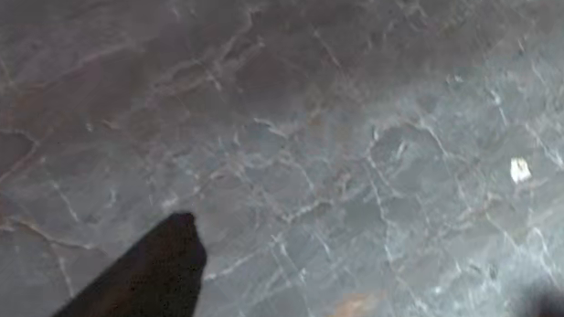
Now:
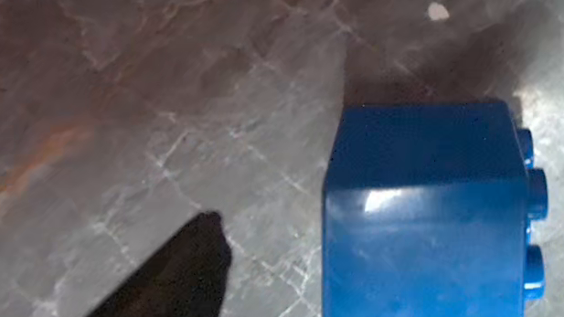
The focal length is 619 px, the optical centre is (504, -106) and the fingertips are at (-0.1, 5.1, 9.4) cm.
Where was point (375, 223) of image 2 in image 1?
out of view
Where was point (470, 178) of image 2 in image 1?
out of view
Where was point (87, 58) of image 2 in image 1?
[385, 251]
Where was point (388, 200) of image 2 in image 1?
out of view
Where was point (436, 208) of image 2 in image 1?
out of view
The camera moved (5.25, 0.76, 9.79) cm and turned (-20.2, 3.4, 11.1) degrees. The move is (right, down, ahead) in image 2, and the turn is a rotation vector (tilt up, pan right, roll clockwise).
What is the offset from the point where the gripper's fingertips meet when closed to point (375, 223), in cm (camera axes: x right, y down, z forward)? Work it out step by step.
In image 1: out of view, so can't triangulate
Depth by eye ≈ 11.4 cm
Right of the camera ≈ -2.4 cm
Down from the camera ≈ 5.7 cm
From the fingertips = (right, down, depth) - fingertips = (-2.4, 5.7, 11.4) - (-0.1, 5.1, 9.4) = (-2.3, 0.6, 2.0) cm
Would closing now pinch that exact spot? no
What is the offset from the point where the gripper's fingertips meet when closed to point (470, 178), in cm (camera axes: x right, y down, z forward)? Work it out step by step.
In image 1: out of view, so can't triangulate
Depth by eye ≈ 11.6 cm
Right of the camera ≈ -0.6 cm
Down from the camera ≈ 5.0 cm
From the fingertips = (right, down, depth) - fingertips = (-0.6, 5.0, 11.6) - (-0.1, 5.1, 9.4) = (-0.5, -0.1, 2.2) cm
Would closing now pinch that exact spot? no
